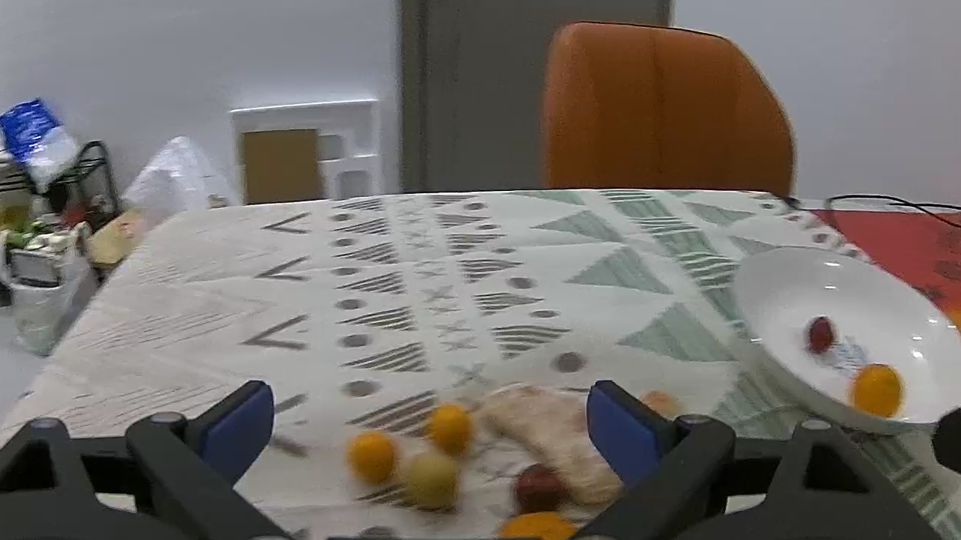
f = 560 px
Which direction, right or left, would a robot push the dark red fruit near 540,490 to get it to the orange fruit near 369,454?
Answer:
left
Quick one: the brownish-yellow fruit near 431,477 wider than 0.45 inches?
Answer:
yes
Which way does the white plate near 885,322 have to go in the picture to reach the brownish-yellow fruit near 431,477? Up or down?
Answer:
down
